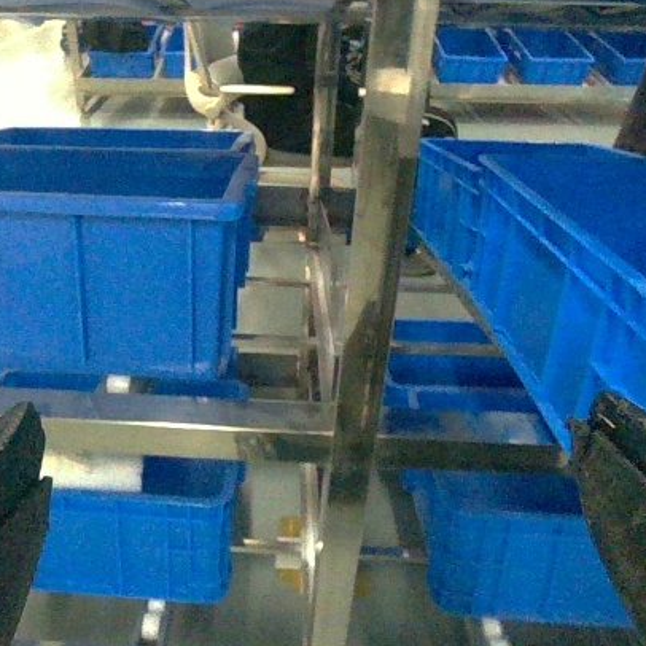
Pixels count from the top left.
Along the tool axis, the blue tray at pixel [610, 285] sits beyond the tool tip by 30 cm.
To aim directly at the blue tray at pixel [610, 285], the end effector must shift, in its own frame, down.
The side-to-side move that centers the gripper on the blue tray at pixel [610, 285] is 24 cm to the right.
